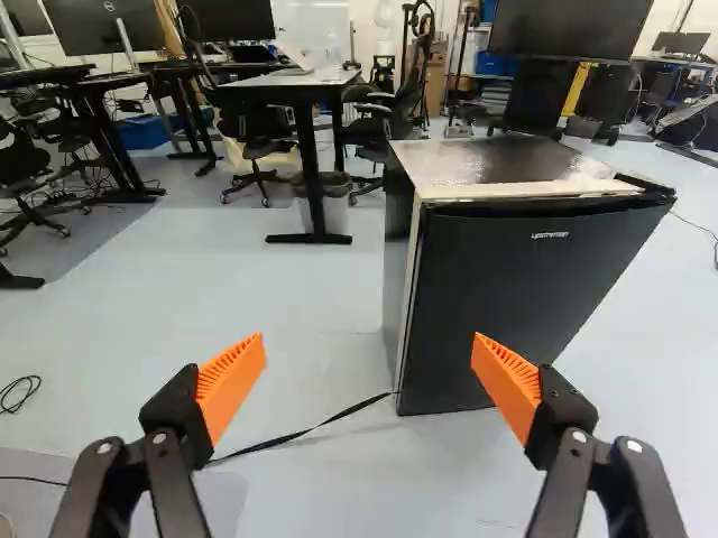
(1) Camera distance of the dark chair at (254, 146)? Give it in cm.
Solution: The dark chair at (254, 146) lies at roughly 197.0 centimeters from the camera.
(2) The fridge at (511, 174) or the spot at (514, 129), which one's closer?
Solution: Of the two, the spot at (514, 129) and the fridge at (511, 174), the one nearest the camera is the fridge at (511, 174).
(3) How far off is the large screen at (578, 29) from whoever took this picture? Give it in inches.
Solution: The large screen at (578, 29) appears at a camera distance of 117.6 inches.
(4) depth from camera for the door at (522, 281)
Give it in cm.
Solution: The camera is separated from the door at (522, 281) by 55.0 centimeters.
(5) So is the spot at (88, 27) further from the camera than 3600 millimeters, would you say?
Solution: No
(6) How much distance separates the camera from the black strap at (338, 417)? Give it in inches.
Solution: Measured from the camera, the black strap at (338, 417) is 36.0 inches away.
